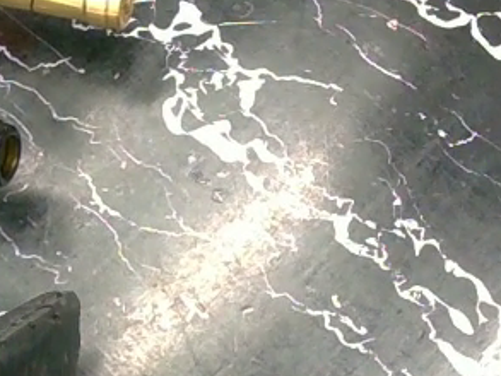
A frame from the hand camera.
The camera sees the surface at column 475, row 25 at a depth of 39.6 cm.
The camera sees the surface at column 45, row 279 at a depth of 35.1 cm.
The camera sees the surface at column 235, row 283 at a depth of 35.1 cm.
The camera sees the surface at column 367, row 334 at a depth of 34.4 cm.
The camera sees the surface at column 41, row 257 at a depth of 35.4 cm.
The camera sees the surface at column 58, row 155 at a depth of 37.0 cm.
